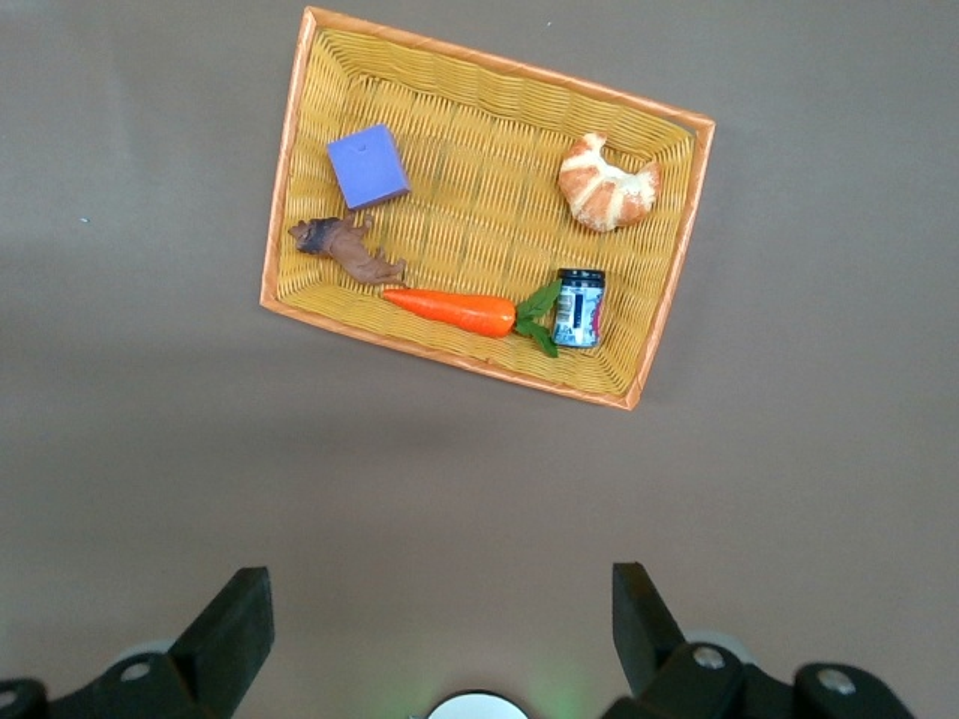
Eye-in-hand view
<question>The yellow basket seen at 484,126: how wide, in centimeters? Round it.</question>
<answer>approx. 40 centimeters</answer>
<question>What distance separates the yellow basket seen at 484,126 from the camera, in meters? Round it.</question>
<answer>approx. 0.60 meters</answer>
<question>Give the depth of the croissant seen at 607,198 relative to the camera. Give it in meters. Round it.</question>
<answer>approx. 0.56 meters</answer>
